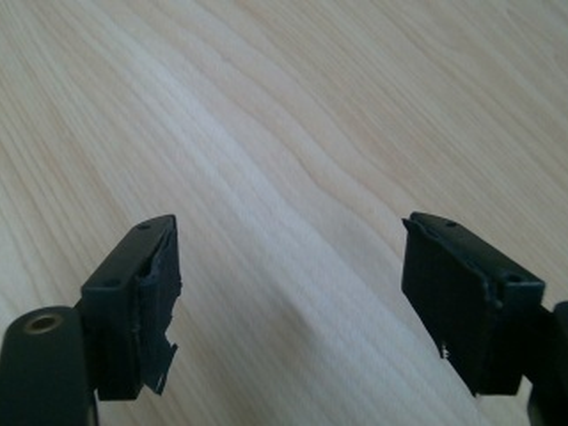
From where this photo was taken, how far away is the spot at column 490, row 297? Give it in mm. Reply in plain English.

Estimated at 69 millimetres.

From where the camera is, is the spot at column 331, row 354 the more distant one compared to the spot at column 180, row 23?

no

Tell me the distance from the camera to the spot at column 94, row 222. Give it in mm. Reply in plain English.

128 millimetres from the camera.

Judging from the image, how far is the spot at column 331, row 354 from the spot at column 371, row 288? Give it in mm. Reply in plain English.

roughly 30 millimetres

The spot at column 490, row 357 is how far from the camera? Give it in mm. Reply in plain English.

It's about 71 millimetres away.

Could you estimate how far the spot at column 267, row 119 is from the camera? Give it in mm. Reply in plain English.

Depth: 164 millimetres.

